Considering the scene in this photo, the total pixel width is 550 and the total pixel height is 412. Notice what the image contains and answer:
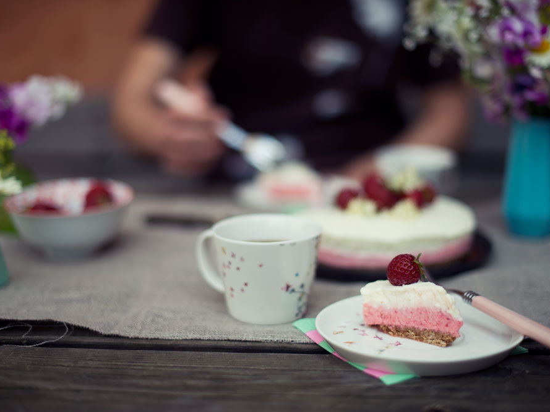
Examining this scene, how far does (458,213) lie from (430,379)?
51 cm

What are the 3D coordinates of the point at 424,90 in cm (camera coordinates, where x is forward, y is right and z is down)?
(213, 60, -46)

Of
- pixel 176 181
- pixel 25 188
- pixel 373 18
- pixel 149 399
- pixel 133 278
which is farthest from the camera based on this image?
pixel 176 181

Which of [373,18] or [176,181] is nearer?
[373,18]

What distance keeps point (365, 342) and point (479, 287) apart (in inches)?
11.9

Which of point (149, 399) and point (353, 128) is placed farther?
point (353, 128)

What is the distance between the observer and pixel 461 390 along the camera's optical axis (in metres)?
0.57

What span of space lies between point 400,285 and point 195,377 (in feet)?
0.88

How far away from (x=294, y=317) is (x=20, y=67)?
276cm

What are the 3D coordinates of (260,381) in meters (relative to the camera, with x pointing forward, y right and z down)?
(0.60, -0.02, 0.20)

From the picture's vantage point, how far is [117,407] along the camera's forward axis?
56 cm

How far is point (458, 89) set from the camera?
209 cm

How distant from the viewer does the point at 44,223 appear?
0.97m

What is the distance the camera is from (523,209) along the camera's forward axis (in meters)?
1.10

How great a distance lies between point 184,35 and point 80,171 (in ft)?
3.57

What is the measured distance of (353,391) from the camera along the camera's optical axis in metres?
0.57

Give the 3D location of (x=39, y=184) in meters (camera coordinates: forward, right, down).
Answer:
(1.14, -0.50, -0.04)

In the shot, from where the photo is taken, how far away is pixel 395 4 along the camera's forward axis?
184 centimetres

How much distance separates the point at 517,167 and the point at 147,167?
229cm

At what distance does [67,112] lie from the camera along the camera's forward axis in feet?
9.66

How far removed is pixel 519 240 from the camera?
1.11 meters

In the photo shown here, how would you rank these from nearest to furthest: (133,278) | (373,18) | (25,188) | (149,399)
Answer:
(149,399)
(133,278)
(25,188)
(373,18)

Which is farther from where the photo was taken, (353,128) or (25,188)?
(353,128)
